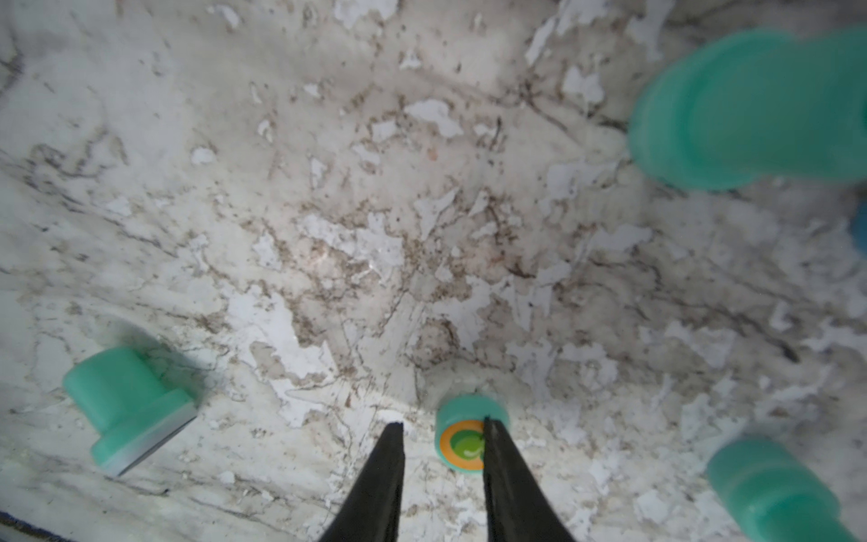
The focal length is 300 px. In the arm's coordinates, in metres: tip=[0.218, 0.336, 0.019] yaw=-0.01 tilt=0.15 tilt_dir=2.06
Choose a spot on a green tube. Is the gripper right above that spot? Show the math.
Green tube: pixel (757, 108)
Going straight down, the gripper lands at: (437, 442)
Offset right in the image ≈ 0.050 m
Offset up in the image ≈ 0.086 m
Image right, in the arm's axes = (cos(yaw), sin(yaw)) = (cos(-0.01), sin(-0.01)) = (1.000, -0.010)
Image up, in the arm's axes = (-sin(yaw), cos(yaw)) = (0.010, 1.000)
Move = offset right · image right + offset up · image up = 0.050 · (1.000, -0.010) + 0.086 · (0.010, 1.000) = (0.051, 0.085) m
Goal = tip + move = (0.218, 0.336) + (0.051, 0.085) = (0.269, 0.421) m
Distance to move = √(0.051² + 0.085²) = 0.099 m
Lined up (within 0.02 m)? 0.099 ≥ 0.02, so no
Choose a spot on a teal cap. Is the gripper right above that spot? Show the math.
Teal cap: pixel (133, 411)
Going straight down, the gripper lands at: (437, 442)
Offset right in the image ≈ -0.098 m
Offset up in the image ≈ 0.006 m
Image right, in the arm's axes = (cos(yaw), sin(yaw)) = (cos(-0.01), sin(-0.01)) = (1.000, -0.010)
Image up, in the arm's axes = (-sin(yaw), cos(yaw)) = (0.010, 1.000)
Move = offset right · image right + offset up · image up = -0.098 · (1.000, -0.010) + 0.006 · (0.010, 1.000) = (-0.098, 0.007) m
Goal = tip + move = (0.218, 0.336) + (-0.098, 0.007) = (0.120, 0.343) m
Distance to move = √((-0.098)² + 0.007²) = 0.098 m
Lined up (within 0.02 m)? 0.098 ≥ 0.02, so no
